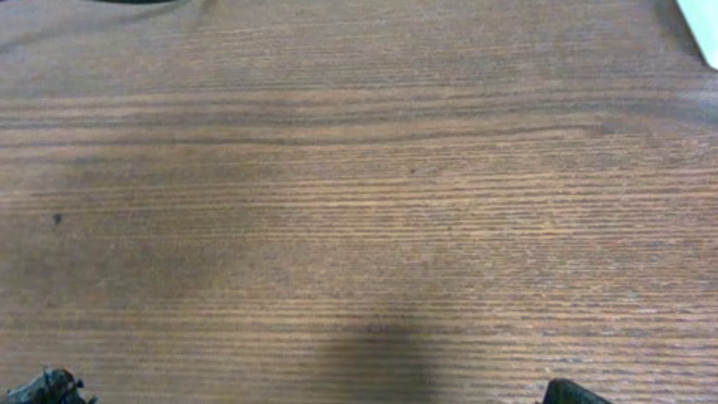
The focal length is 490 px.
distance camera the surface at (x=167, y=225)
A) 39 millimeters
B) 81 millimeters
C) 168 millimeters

C)

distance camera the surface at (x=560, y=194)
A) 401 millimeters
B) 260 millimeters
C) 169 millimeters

C)

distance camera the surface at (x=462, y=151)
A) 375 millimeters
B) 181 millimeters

B)

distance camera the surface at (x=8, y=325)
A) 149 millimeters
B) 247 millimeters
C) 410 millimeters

A)

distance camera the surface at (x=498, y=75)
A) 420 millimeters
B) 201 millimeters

B)

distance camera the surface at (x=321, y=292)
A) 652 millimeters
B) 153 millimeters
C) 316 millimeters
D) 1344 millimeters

B)

